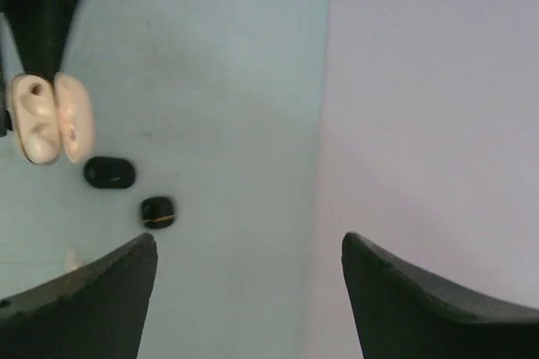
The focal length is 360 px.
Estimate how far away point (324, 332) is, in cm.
74.9
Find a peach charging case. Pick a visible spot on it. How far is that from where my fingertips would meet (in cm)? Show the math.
Where the fingertips would meet: at (247, 240), depth ≈ 14.9 cm
Peach charging case: at (49, 107), depth ≈ 21.1 cm
Forward = object depth − fingertip depth = 21.1 − 14.9 = 6.2 cm
Right of the fingertips ≈ -12.0 cm
Down from the fingertips ≈ -7.2 cm
Total distance = √(forward² + right² + down²) = √(6.2² + (-12.0)² + (-7.2)²) = 15.3 cm
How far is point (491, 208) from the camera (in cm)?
57.9
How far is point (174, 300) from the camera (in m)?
0.525
